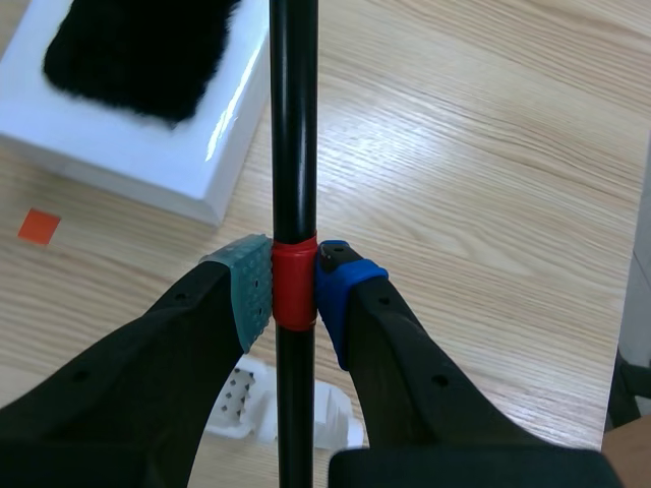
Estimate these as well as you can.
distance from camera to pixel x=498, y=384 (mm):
297
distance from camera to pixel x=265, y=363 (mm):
255
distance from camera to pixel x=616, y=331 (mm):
321
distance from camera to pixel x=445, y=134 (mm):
311
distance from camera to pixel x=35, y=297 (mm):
246
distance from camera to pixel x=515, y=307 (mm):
306
